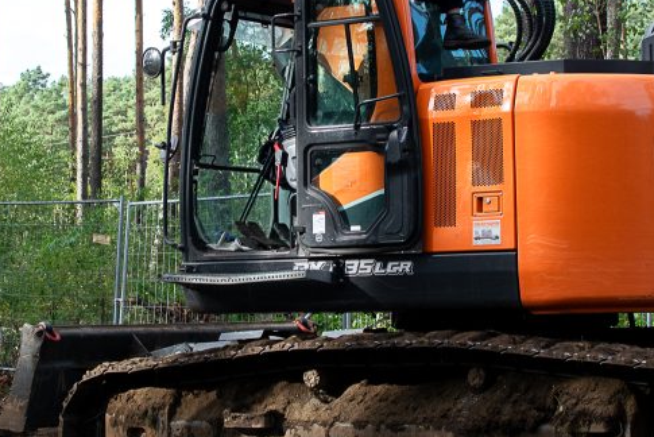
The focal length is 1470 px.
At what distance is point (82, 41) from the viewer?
34.5 m

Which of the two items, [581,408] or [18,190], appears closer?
[581,408]

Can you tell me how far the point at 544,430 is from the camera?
6.83 metres

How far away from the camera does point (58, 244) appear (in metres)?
13.3

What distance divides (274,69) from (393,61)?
0.72 meters

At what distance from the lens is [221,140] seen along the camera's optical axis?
7479mm

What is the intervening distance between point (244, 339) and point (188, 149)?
55.2 inches

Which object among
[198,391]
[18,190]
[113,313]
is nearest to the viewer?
[198,391]

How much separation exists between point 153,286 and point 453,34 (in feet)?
19.8

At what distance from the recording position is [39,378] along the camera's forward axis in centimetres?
839

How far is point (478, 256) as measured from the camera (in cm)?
668

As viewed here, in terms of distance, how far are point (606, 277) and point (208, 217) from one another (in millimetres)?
2080

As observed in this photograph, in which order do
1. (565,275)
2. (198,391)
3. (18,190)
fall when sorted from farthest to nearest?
(18,190) → (198,391) → (565,275)

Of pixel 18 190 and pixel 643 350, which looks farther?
pixel 18 190

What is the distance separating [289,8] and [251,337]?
1.99m

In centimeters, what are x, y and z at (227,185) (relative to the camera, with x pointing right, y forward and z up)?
(-51, 750, 17)

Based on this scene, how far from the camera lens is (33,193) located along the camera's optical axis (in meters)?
21.7

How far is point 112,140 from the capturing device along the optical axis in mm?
75399

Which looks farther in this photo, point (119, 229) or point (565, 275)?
point (119, 229)

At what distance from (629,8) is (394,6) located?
826 centimetres

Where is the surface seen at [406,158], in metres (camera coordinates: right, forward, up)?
(0.37, 6.79, 0.28)

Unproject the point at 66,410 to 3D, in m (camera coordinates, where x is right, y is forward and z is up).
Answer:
(-1.44, 8.13, -1.06)

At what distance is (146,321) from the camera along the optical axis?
12.8 meters
